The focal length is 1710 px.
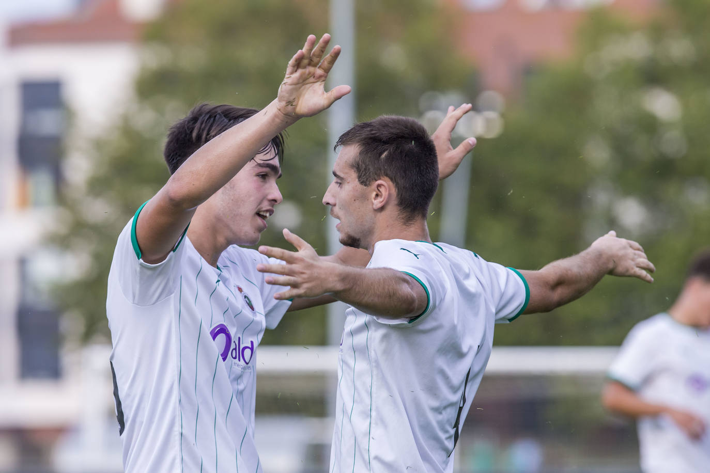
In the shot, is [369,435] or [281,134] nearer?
[369,435]

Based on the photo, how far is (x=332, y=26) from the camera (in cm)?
4212

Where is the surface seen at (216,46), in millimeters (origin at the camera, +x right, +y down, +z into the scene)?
(-3320, -4573, 41187)

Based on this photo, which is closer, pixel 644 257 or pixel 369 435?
pixel 369 435

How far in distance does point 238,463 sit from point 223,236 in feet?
3.12

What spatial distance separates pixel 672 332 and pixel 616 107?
25848 mm

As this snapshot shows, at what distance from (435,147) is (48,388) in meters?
62.0

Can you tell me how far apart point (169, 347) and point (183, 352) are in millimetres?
61

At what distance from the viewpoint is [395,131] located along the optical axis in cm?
634

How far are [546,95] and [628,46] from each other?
84.3 inches

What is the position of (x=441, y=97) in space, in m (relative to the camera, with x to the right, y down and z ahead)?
(2.05, -3.32, 40.84)

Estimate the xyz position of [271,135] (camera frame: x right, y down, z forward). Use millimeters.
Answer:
(-261, -316, 5332)

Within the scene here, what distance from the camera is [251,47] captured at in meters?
40.6

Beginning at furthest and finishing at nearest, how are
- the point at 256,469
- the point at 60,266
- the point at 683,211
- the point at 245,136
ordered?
the point at 60,266
the point at 683,211
the point at 256,469
the point at 245,136

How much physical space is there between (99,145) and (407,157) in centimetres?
3557

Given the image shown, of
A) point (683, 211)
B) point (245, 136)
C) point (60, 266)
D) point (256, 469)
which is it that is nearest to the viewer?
point (245, 136)

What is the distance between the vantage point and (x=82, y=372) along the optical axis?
50.6 metres

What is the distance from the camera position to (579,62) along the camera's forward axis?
3925 cm

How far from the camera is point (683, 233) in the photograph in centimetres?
3544

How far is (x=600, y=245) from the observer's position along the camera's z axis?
7.57m

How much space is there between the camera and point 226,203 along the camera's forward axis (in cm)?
661

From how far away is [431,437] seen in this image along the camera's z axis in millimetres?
6078

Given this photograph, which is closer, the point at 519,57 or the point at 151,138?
the point at 151,138
